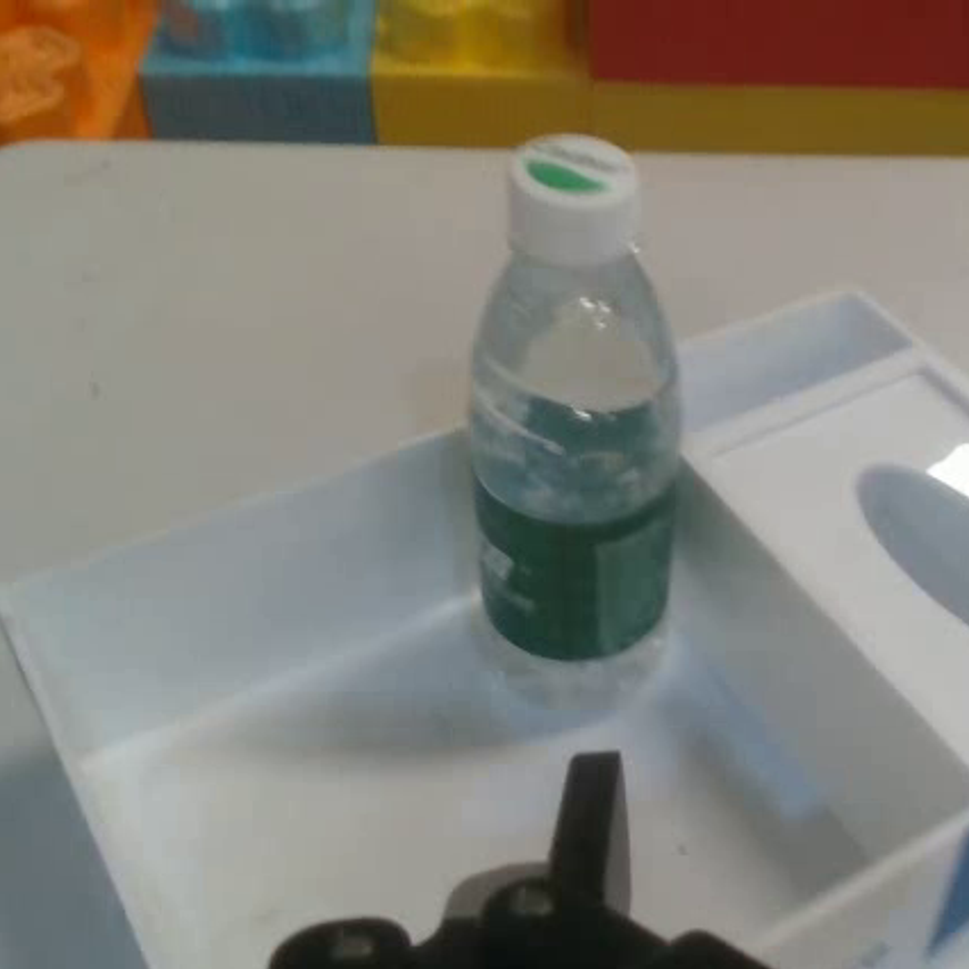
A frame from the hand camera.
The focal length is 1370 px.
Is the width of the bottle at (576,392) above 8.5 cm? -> No
